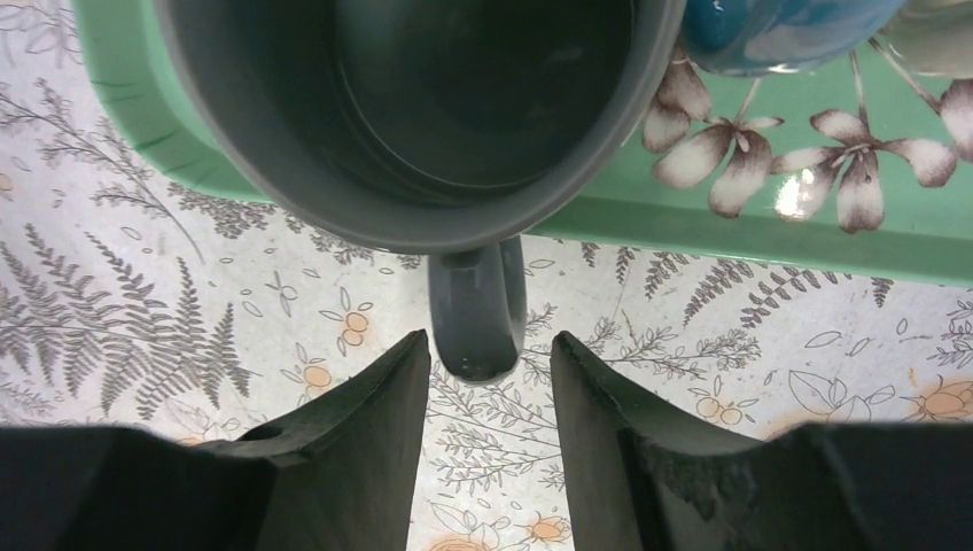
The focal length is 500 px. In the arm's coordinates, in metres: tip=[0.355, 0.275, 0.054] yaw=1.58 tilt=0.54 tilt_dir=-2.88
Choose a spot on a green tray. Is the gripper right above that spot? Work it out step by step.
Green tray: pixel (630, 211)
Going straight down, the gripper lands at: (507, 285)
Offset right in the picture ≈ 0.043 m
Offset up in the picture ≈ 0.032 m
Picture right, in the arm's axes = (cos(yaw), sin(yaw)) = (cos(1.58), sin(1.58)) = (-0.009, 1.000)
Picture up, in the arm's axes = (-sin(yaw), cos(yaw)) = (-1.000, -0.009)
Move = offset right · picture right + offset up · picture up = 0.043 · (-0.009, 1.000) + 0.032 · (-1.000, -0.009) = (-0.032, 0.043) m
Goal = tip + move = (0.355, 0.275) + (-0.032, 0.043) = (0.323, 0.318) m
Distance to move = √((-0.032)² + 0.043²) = 0.054 m
Lined up (within 0.02 m)? 0.054 ≥ 0.02, so no
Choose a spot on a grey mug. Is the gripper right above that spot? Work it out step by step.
Grey mug: pixel (420, 117)
Going straight down, the gripper lands at: (507, 285)
Offset right in the picture ≈ -0.025 m
Offset up in the picture ≈ 0.063 m
Picture right, in the arm's axes = (cos(yaw), sin(yaw)) = (cos(1.58), sin(1.58)) = (-0.009, 1.000)
Picture up, in the arm's axes = (-sin(yaw), cos(yaw)) = (-1.000, -0.009)
Move = offset right · picture right + offset up · picture up = -0.025 · (-0.009, 1.000) + 0.063 · (-1.000, -0.009) = (-0.063, -0.026) m
Goal = tip + move = (0.355, 0.275) + (-0.063, -0.026) = (0.292, 0.249) m
Distance to move = √((-0.063)² + (-0.026)²) = 0.068 m
Lined up (within 0.02 m)? 0.068 ≥ 0.02, so no
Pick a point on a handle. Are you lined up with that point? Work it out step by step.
Handle: pixel (477, 287)
Going straight down, the gripper lands at: (507, 285)
Offset right in the picture ≈ 0.004 m
Offset up in the picture ≈ 0.032 m
Picture right, in the arm's axes = (cos(yaw), sin(yaw)) = (cos(1.58), sin(1.58)) = (-0.009, 1.000)
Picture up, in the arm's axes = (-sin(yaw), cos(yaw)) = (-1.000, -0.009)
Move = offset right · picture right + offset up · picture up = 0.004 · (-0.009, 1.000) + 0.032 · (-1.000, -0.009) = (-0.032, 0.004) m
Goal = tip + move = (0.355, 0.275) + (-0.032, 0.004) = (0.323, 0.279) m
Distance to move = √((-0.032)² + 0.004²) = 0.032 m
Lined up (within 0.02 m)? 0.032 ≥ 0.02, so no
